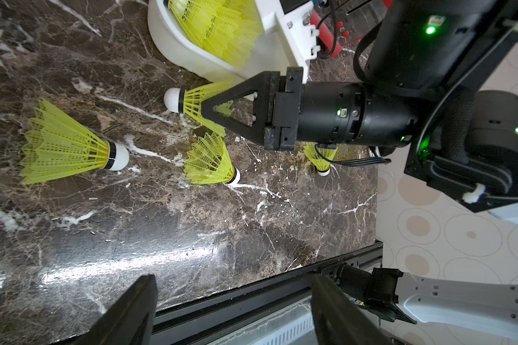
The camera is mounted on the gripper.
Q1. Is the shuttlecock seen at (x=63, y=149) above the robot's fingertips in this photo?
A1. Yes.

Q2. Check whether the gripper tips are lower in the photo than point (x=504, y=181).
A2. Yes.

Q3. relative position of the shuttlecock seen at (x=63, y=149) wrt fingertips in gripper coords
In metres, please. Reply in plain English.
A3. The three-part move needed to put the fingertips on the shuttlecock seen at (x=63, y=149) is 0.130 meters to the left, 0.027 meters up and 0.086 meters forward.

